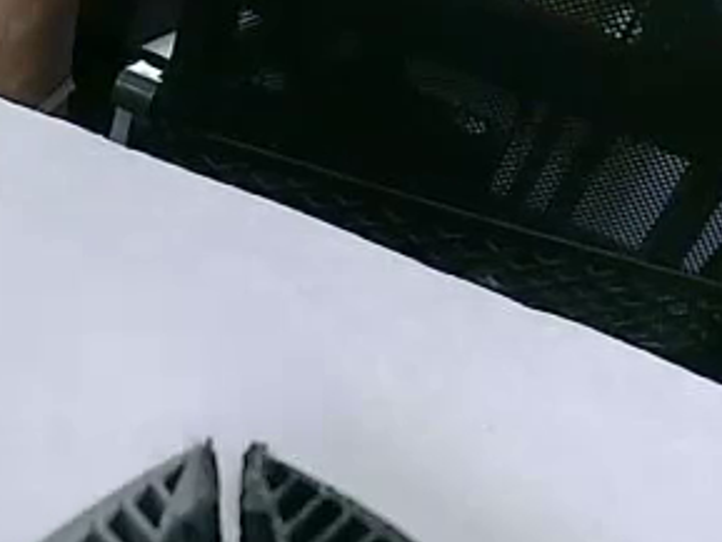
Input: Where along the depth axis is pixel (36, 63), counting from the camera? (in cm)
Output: 124 cm.
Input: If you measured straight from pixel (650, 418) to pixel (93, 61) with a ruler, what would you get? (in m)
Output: 1.10 m.
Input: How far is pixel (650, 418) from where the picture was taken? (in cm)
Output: 40 cm.
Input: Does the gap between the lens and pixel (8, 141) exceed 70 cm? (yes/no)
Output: No.
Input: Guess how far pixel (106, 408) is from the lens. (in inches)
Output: 12 in.
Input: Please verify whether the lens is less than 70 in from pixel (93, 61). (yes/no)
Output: Yes.
